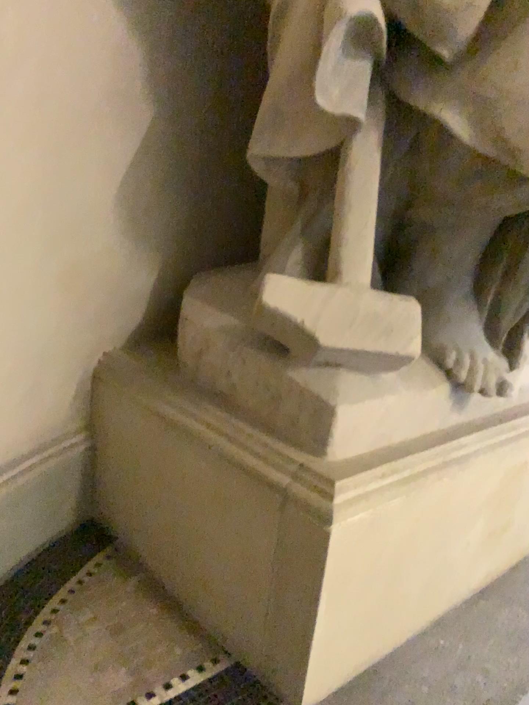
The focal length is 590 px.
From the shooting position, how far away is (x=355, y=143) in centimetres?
137

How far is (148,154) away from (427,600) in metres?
1.47

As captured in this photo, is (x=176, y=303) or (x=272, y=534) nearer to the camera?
(x=272, y=534)

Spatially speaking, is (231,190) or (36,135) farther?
(231,190)

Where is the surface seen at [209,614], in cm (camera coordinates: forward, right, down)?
(143, -14, 63)

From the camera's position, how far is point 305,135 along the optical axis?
57.9 inches

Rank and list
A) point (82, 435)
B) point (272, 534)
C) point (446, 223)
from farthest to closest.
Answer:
point (82, 435) → point (446, 223) → point (272, 534)

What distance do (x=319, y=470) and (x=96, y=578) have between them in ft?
2.49

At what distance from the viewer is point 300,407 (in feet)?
4.16

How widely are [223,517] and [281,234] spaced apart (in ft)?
2.65

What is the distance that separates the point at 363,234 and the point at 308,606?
0.79m

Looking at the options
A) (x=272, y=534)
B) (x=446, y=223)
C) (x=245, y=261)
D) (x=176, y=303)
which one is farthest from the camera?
(x=245, y=261)

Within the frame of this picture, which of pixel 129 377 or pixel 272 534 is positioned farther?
pixel 129 377

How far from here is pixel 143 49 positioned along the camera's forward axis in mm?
1667

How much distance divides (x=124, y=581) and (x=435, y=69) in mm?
1469

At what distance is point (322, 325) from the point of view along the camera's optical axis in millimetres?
1213

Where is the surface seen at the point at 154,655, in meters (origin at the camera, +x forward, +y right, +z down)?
(1.33, -0.25, 0.69)

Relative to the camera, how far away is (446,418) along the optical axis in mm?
1503

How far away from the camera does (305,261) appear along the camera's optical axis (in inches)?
63.4

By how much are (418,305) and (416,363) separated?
21cm

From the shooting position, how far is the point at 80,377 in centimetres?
175

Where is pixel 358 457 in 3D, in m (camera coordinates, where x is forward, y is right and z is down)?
(1.26, 0.20, 0.23)

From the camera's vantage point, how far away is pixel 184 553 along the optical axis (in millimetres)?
1490
